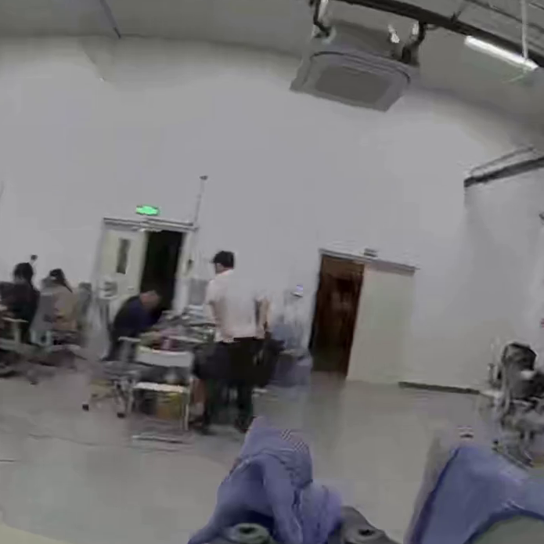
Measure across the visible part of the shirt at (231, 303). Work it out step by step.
Real span: about 61.2 cm
Edge pixels: (221, 272), (243, 337)
Span in pixels = sqrt((243 - 221)^2 + (337 - 272)^2) = 69 px
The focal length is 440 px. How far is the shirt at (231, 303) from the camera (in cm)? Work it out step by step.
Depth = focal length * real span / span in pixels = 440 * 61.2 / 69 = 390.3 cm
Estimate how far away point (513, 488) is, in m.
0.824
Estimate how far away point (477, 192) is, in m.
7.462
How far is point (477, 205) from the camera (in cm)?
748.4
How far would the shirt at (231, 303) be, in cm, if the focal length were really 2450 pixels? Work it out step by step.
Depth = focal length * real span / span in pixels = 2450 * 61.2 / 69 = 2173.0 cm
